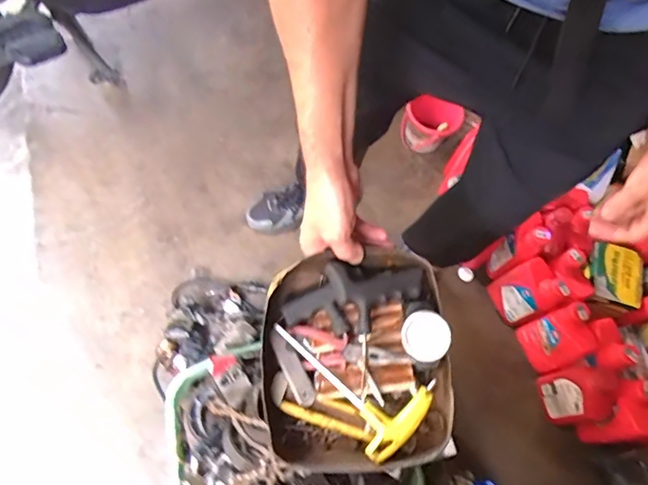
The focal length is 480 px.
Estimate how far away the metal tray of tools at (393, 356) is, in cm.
50.6
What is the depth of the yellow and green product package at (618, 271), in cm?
105.1
